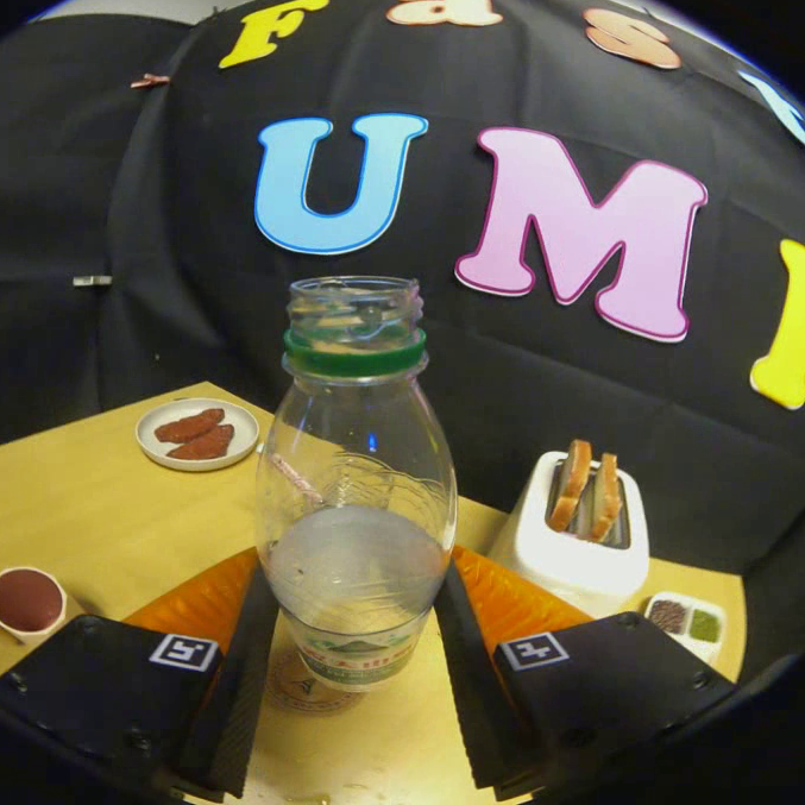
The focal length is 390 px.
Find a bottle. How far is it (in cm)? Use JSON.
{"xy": [353, 473], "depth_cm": 9.0}
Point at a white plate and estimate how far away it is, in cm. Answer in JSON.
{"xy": [184, 408], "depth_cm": 66.4}
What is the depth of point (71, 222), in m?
0.72
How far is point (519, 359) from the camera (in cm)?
51.1
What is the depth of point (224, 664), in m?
0.07
